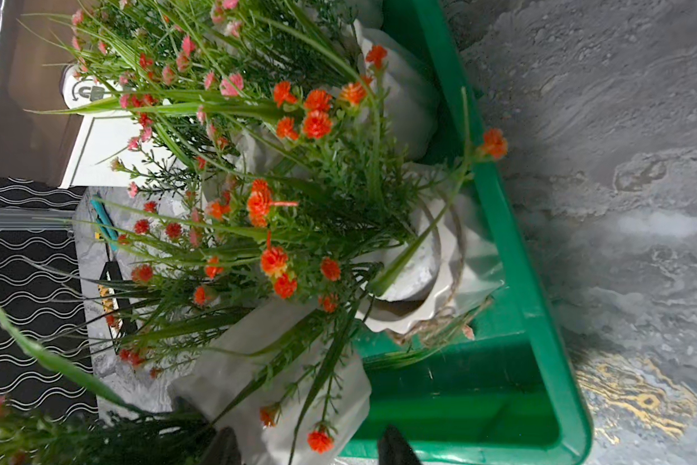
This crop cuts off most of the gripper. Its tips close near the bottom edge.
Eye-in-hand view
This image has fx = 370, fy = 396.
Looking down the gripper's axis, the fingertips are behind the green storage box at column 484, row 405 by 10.2 centimeters.
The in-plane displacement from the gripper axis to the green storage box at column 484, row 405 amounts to 10.5 centimeters right and 10.2 centimeters down.
